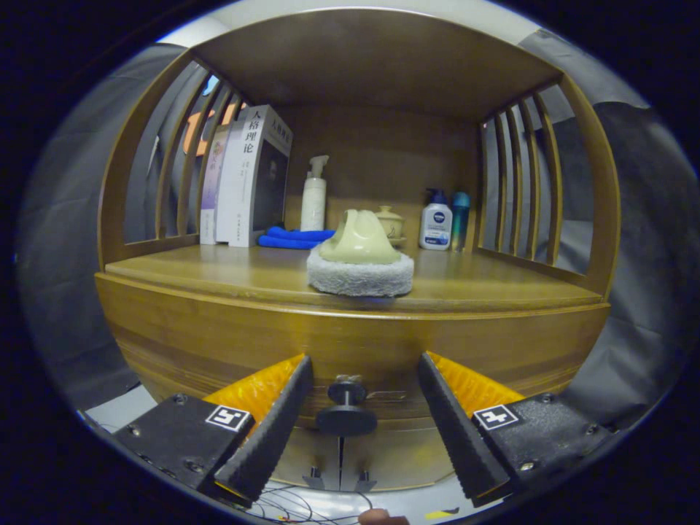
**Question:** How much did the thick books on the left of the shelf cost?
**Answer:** The photo doesn't show what the books cost, so I can't tell.

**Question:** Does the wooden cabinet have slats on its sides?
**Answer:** Yes, there are vertical wooden slats on both sides.

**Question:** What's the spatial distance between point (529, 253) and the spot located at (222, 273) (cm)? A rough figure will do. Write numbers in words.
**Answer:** thirty-nine centimetres

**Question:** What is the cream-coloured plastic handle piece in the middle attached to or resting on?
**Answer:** A fluffy, light grey pad

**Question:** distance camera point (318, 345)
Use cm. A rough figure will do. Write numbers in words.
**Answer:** thirteen centimetres

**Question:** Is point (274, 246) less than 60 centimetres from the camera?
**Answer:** yes

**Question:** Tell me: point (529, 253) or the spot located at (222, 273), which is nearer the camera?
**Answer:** the spot located at (222, 273)

